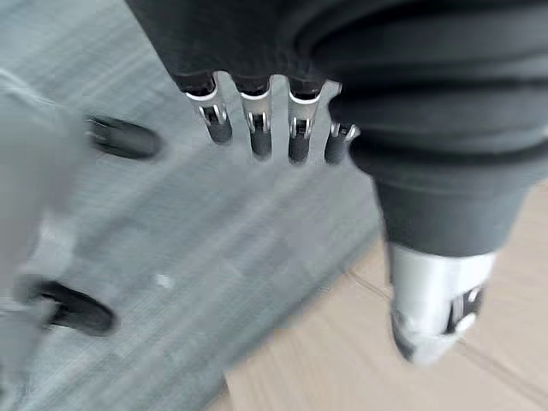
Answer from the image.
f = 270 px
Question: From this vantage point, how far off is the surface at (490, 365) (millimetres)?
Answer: Its depth is about 427 millimetres.

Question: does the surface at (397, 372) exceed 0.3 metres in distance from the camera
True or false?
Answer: true

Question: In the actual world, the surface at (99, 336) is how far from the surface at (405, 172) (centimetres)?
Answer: roughly 72.6 centimetres

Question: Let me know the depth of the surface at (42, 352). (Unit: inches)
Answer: The camera is 21.8 inches from the surface at (42, 352).

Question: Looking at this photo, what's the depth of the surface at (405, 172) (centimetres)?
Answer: Maybe 5.2 centimetres.

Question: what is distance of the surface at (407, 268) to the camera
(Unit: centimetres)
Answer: About 6.3 centimetres.

